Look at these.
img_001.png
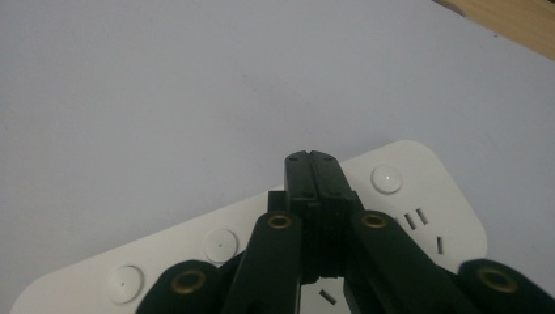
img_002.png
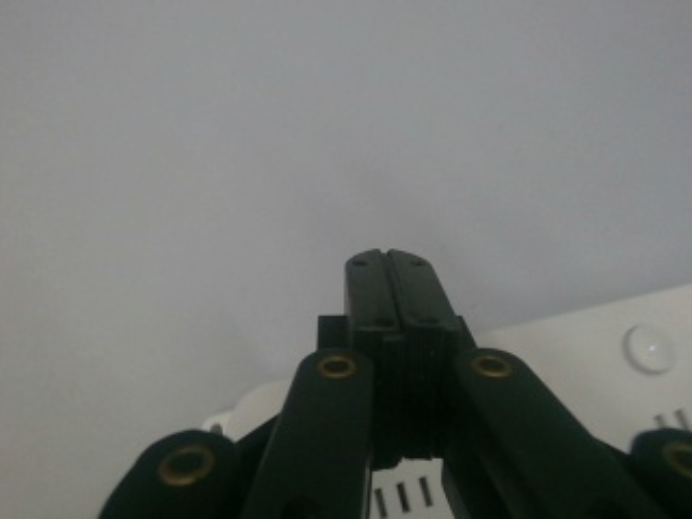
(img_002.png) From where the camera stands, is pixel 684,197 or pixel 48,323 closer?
pixel 48,323
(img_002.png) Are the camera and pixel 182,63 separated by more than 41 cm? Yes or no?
no
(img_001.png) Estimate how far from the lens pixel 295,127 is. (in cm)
18.5 cm
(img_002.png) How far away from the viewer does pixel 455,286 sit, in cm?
17.9 cm
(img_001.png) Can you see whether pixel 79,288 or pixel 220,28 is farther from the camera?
pixel 220,28
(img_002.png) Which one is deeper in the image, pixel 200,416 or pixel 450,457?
pixel 200,416
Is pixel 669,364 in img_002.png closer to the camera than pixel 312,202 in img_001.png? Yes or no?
no
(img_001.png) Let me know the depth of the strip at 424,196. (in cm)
13.5 cm
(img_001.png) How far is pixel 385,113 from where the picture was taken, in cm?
19.0 cm
